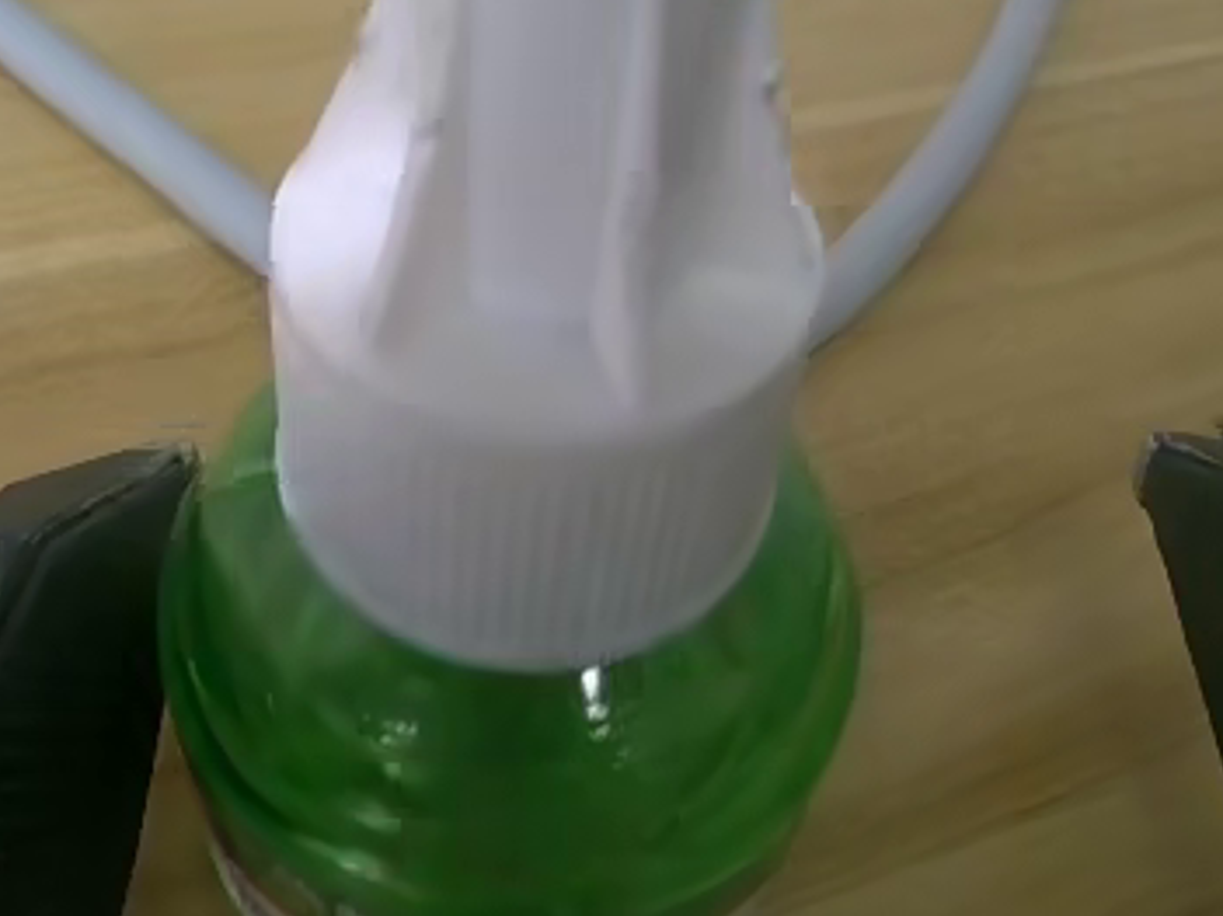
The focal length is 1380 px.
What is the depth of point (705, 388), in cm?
6.1
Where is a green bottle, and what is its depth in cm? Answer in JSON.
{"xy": [517, 618], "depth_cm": 7.2}
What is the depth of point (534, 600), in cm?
7.0
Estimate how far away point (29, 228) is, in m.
0.146
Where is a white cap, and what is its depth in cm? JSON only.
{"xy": [548, 252], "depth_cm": 5.8}
